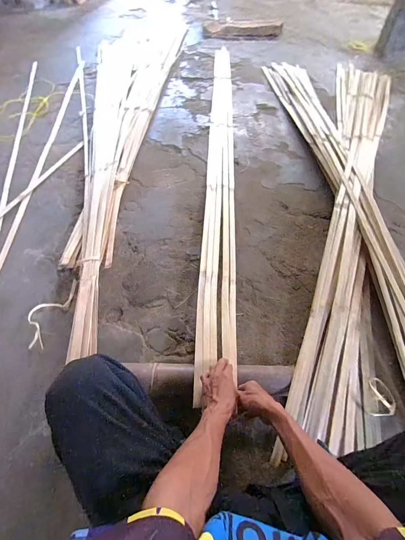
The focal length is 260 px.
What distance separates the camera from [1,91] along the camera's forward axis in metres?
1.376

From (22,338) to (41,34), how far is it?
5.928 feet

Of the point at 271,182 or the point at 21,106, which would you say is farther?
the point at 21,106

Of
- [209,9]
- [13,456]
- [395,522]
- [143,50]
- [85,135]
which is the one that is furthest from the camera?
[209,9]

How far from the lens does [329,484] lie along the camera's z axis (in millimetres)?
326

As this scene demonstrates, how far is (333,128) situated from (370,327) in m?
0.829

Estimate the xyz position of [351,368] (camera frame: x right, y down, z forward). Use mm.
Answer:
(373, 246, 660)

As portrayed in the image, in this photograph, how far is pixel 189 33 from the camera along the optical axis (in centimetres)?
160.0

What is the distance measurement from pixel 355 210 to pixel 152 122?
0.928 metres

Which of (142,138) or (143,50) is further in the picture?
(143,50)

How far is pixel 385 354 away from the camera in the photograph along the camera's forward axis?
68.9 centimetres

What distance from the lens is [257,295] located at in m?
0.771

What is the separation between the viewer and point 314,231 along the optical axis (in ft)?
2.993

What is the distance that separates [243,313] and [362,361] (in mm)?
322

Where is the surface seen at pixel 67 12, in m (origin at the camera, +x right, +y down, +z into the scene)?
(-0.850, -1.614, 1.653)

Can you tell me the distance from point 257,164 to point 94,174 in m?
0.617

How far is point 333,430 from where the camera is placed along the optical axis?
0.592 meters

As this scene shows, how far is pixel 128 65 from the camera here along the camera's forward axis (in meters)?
1.373

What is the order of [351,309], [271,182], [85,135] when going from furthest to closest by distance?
[85,135] > [271,182] > [351,309]

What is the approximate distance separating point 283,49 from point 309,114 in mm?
732

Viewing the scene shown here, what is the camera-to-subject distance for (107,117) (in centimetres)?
113.1

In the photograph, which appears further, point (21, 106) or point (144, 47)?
point (144, 47)

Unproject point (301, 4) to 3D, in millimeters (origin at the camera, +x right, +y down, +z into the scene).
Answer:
(706, -1903, 1887)
